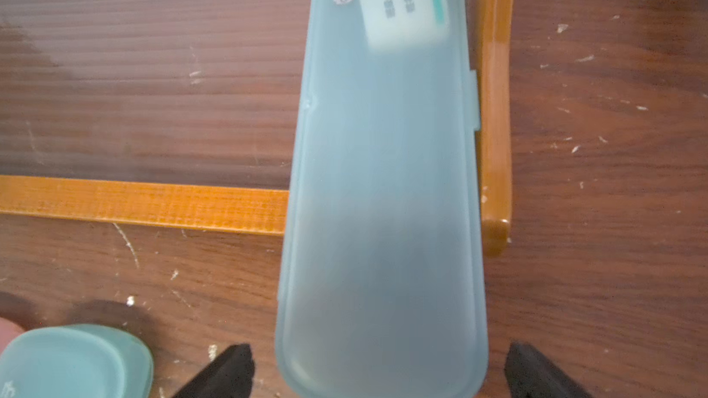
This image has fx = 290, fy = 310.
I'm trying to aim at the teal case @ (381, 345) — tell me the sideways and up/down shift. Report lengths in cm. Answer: right 0.5cm and up 0.5cm
